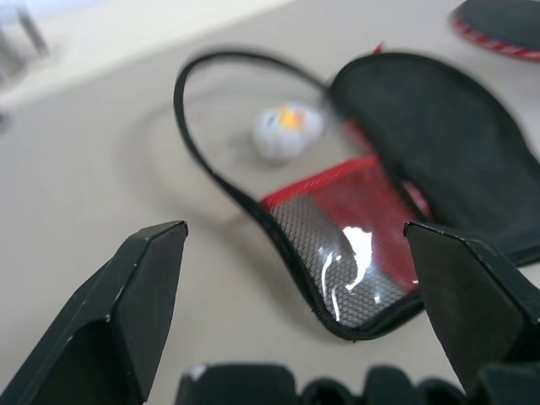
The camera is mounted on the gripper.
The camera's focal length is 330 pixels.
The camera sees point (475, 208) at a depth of 25.8 centimeters.
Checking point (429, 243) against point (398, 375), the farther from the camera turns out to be point (429, 243).
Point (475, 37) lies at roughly 40.9 centimeters from the camera.
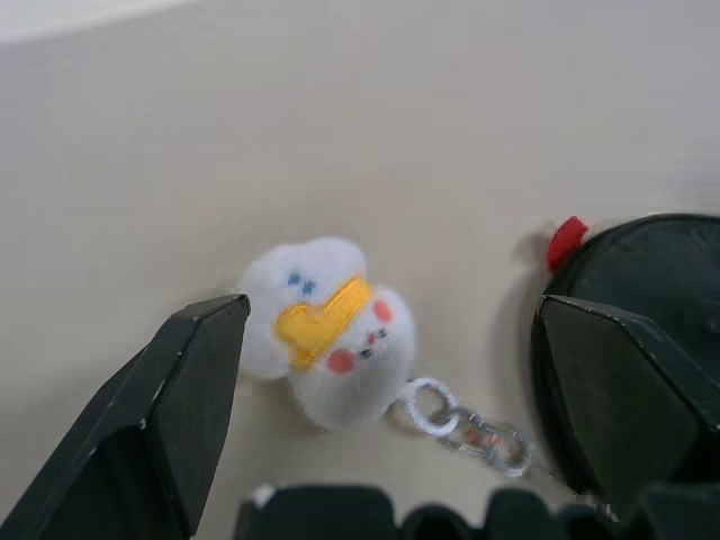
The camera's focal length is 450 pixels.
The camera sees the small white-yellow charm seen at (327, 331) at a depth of 15.1 centimeters.
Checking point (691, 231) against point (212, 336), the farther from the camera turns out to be point (691, 231).
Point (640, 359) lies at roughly 7.0 centimeters from the camera.
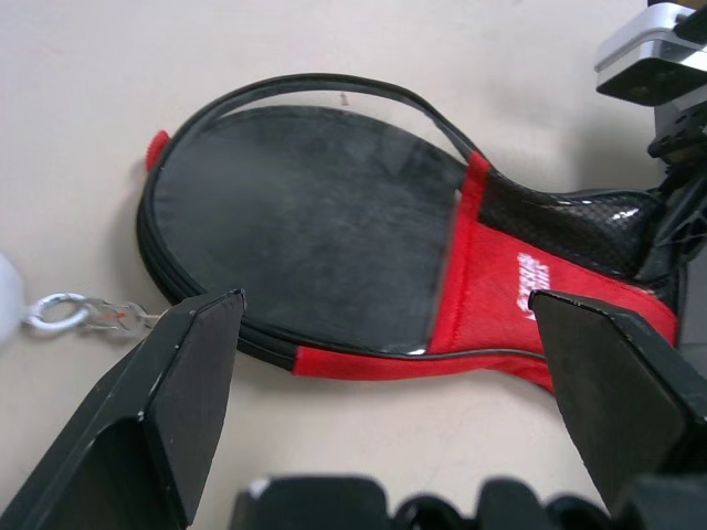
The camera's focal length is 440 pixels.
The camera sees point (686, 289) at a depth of 21.2 centimeters.
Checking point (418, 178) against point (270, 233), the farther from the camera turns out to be point (418, 178).
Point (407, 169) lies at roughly 22.7 centimeters from the camera.
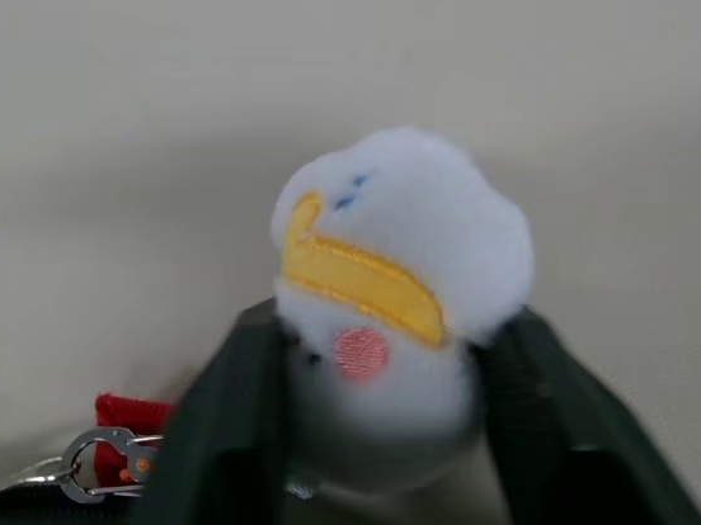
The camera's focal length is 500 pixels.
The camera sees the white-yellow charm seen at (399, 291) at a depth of 7.4 centimeters.
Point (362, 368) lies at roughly 7.4 centimeters from the camera.
